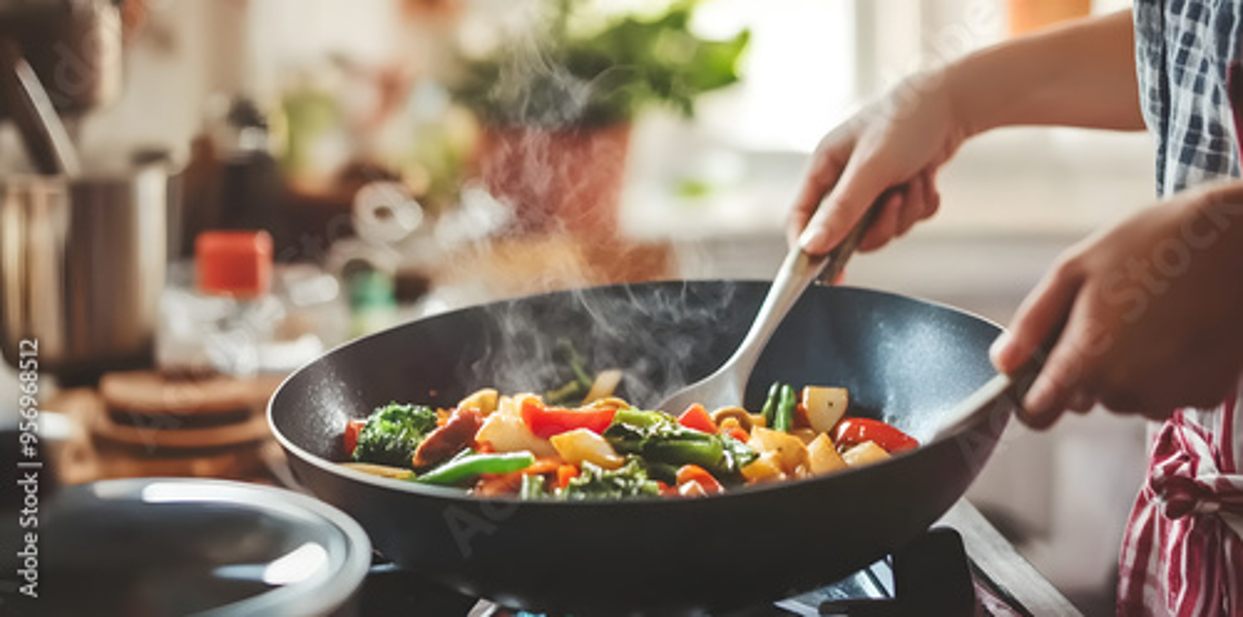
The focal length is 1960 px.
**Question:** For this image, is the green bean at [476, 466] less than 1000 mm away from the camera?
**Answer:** yes

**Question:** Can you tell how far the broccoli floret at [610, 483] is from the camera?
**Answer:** The broccoli floret at [610, 483] sits about 75.9 cm away.

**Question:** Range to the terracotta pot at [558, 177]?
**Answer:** Roughly 167.6 cm from the viewpoint.

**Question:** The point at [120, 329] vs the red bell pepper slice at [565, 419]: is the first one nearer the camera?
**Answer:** no

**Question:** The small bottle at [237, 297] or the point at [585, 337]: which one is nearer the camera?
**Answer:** Going with the point at [585, 337].

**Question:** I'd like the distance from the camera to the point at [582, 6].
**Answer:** About 164.7 cm from the camera.

